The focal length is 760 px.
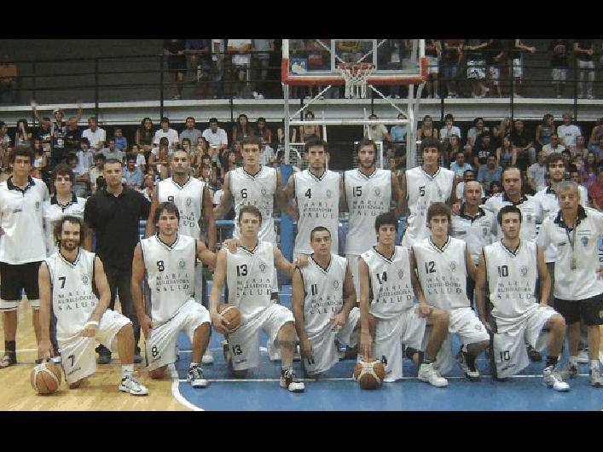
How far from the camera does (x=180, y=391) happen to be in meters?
6.40

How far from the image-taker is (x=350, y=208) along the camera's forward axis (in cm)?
780

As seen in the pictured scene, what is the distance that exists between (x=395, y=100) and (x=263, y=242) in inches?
304

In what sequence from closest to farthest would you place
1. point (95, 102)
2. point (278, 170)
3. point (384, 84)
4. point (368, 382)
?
point (368, 382), point (278, 170), point (384, 84), point (95, 102)

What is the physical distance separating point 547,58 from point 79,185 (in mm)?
12935

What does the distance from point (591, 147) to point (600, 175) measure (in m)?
1.79

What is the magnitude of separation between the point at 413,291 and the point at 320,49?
4.48 meters

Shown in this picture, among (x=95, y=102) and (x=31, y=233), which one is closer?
(x=31, y=233)

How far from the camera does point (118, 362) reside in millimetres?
7542

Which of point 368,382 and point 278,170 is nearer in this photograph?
point 368,382

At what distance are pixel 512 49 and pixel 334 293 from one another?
1303 centimetres

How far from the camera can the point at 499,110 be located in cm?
1786

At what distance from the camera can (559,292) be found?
6745 millimetres

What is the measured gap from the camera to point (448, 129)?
15.6 metres

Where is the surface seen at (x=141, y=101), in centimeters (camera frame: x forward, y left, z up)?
(1850, 387, 299)

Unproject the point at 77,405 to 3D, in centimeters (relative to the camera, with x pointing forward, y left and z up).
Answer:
(600, 175, -140)

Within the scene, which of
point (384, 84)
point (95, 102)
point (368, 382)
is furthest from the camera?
point (95, 102)

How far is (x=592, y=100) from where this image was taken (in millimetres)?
17938

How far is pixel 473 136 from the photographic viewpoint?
1597cm

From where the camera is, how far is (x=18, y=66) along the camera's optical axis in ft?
70.5

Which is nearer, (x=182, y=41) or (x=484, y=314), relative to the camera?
(x=484, y=314)

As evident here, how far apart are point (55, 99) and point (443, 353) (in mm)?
16996

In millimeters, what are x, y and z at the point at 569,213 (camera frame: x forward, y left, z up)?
(6763, -2383, 110)
